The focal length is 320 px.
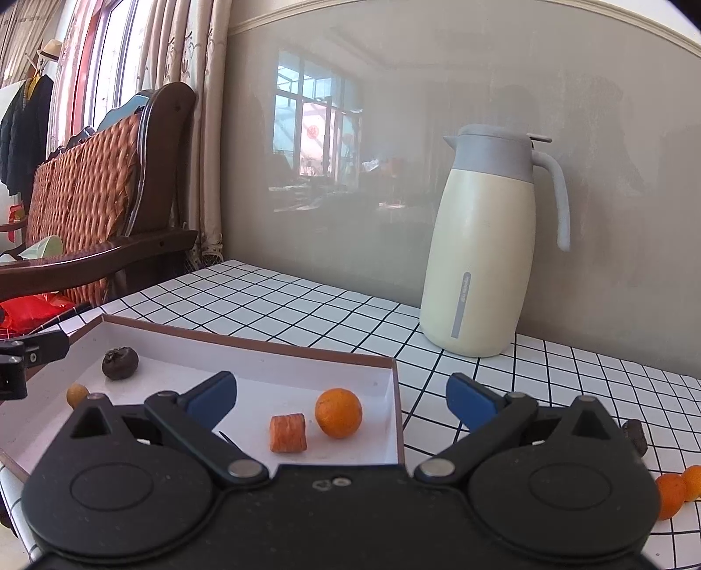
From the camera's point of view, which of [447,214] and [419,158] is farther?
[419,158]

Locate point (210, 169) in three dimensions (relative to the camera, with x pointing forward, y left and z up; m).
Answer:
(0.632, 0.284, 0.279)

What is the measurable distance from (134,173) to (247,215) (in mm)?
271

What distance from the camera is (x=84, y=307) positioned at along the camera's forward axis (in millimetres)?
561

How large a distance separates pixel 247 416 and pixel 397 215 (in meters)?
0.385

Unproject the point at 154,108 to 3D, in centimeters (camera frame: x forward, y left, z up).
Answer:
(50.1, 38.1, 38.4)

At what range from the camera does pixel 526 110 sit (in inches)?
14.21

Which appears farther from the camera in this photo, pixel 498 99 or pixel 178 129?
pixel 178 129

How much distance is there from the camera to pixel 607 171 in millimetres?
326

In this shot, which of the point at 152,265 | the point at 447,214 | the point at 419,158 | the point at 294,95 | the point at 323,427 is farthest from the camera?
the point at 152,265

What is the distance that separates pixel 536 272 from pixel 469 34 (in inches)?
15.24

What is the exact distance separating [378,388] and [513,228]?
0.731ft

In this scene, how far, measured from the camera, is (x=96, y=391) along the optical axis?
250 mm

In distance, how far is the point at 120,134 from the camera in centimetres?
56.5

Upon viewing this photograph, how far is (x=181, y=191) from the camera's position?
2.138 feet

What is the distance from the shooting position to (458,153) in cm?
34.1

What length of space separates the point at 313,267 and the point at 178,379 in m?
0.374

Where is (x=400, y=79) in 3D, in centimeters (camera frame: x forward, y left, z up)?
(43.6, -9.3, 35.2)

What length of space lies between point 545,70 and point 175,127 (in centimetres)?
69.6

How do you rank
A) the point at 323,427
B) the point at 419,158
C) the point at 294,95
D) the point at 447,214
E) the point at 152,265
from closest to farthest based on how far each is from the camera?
the point at 323,427
the point at 447,214
the point at 419,158
the point at 294,95
the point at 152,265

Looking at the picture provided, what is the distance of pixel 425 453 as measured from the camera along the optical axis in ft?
0.782

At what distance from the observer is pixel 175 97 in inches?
20.94

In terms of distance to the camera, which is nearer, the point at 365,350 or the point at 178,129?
the point at 365,350
